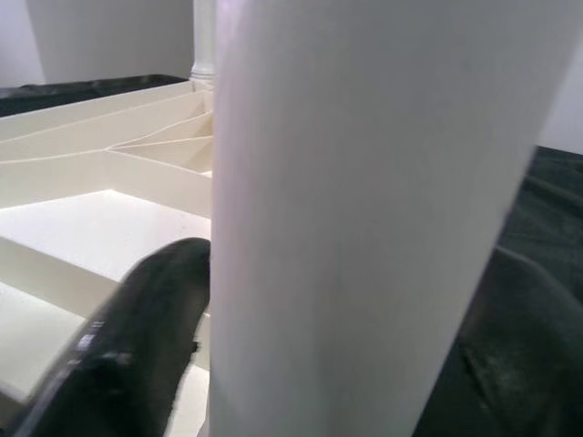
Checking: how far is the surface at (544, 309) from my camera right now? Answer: About 6.2 cm
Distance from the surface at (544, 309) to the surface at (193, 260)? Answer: About 6.5 cm
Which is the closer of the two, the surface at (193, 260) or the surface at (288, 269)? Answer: The surface at (288, 269)
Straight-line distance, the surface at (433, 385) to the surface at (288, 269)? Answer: About 3.9 cm
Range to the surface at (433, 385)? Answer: About 6.9 cm
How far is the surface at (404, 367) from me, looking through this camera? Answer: About 6.2 cm
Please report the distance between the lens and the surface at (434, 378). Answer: About 6.7 cm
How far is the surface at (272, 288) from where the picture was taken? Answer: About 5.7 cm
